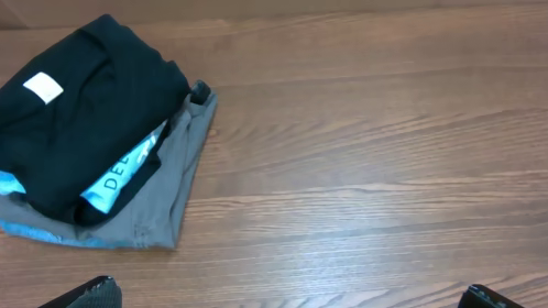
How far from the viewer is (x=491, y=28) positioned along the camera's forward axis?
0.713 m

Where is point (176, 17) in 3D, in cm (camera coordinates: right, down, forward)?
(-18.9, -26.6, 71.6)

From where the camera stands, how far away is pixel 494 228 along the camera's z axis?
0.536 metres

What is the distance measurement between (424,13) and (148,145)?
0.603 meters

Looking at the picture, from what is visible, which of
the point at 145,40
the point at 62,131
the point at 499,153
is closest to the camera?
the point at 62,131

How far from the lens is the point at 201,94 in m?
0.585

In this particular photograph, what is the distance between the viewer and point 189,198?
567 millimetres

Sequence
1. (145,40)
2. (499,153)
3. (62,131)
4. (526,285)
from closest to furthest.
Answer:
(62,131) → (526,285) → (499,153) → (145,40)

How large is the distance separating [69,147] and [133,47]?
15.1cm

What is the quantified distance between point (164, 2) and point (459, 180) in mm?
611

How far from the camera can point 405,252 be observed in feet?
1.717

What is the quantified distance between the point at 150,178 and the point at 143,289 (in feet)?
0.534

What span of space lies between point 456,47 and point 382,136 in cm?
26.1

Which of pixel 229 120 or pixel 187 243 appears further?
pixel 229 120

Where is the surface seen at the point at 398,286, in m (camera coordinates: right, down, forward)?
(0.182, 0.193, 0.502)

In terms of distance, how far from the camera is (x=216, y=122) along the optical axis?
62.5cm

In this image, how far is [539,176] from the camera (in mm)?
572

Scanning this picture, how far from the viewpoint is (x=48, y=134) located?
1.412 ft

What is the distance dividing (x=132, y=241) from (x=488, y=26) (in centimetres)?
76.4

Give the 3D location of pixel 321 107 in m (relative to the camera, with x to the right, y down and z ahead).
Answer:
(0.085, -0.082, 0.636)

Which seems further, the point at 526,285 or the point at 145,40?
the point at 145,40

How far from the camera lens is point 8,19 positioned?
2.293ft

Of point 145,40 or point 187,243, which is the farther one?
point 145,40
